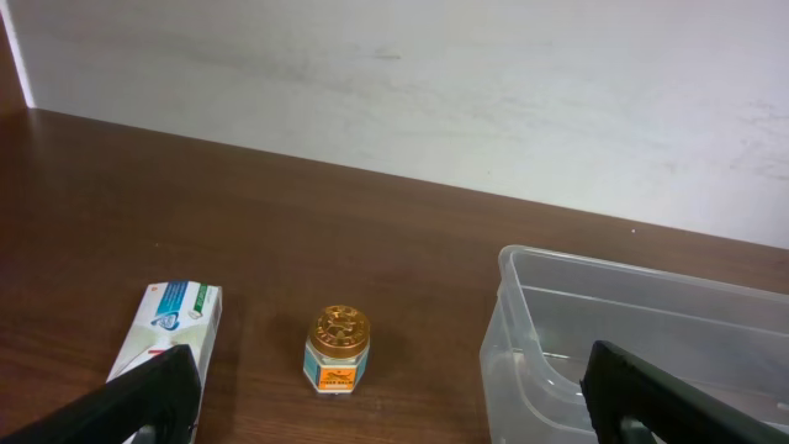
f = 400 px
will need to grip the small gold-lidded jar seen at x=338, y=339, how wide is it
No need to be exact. Just about 0.04 m.
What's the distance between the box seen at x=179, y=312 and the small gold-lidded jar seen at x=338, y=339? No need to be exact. Around 0.11 m.
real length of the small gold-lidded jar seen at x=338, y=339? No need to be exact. I'd guess 0.06 m.
